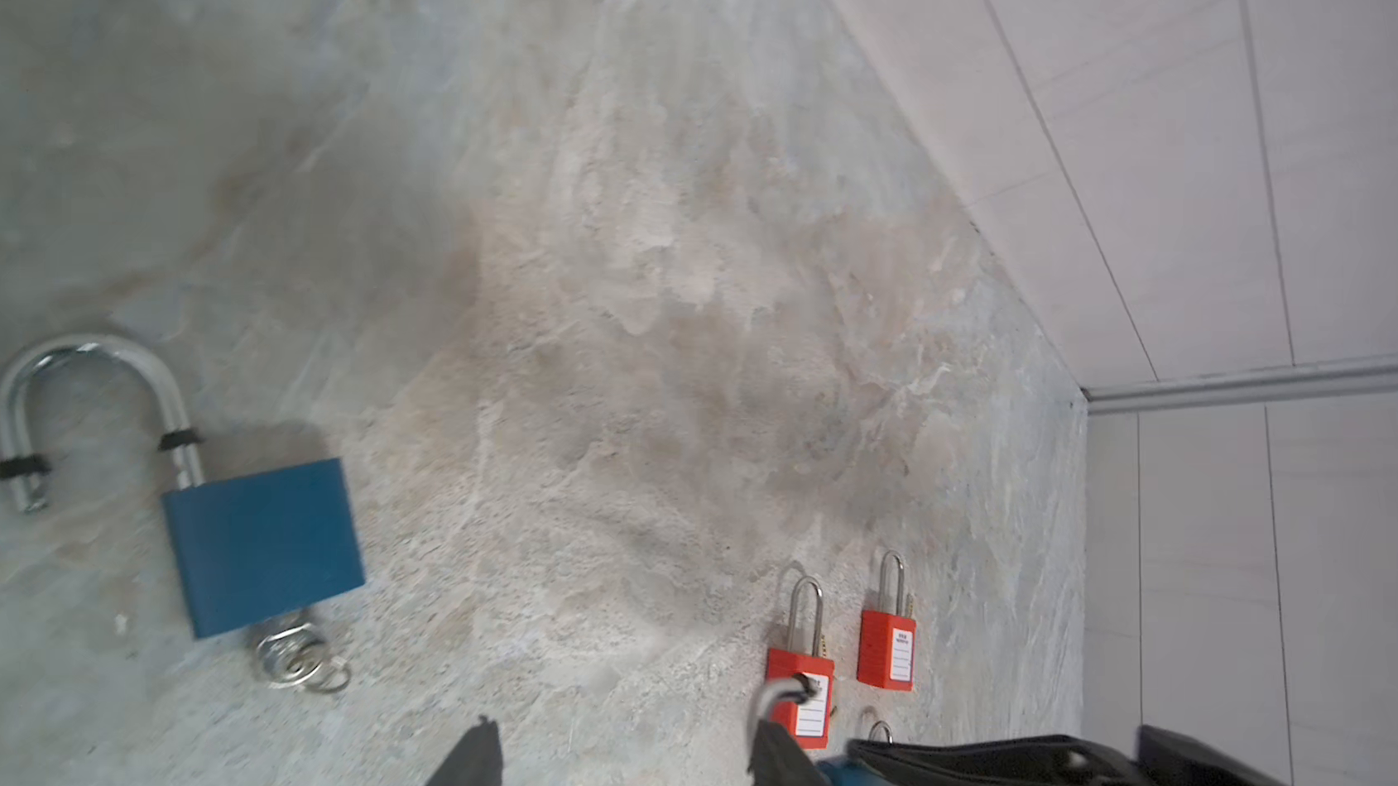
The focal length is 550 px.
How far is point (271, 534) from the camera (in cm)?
15.9
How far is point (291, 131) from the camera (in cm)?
18.3
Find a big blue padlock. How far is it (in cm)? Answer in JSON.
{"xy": [260, 533], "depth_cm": 15.8}
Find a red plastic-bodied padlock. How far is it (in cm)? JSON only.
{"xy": [806, 716], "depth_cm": 30.5}
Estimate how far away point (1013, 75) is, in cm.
46.4
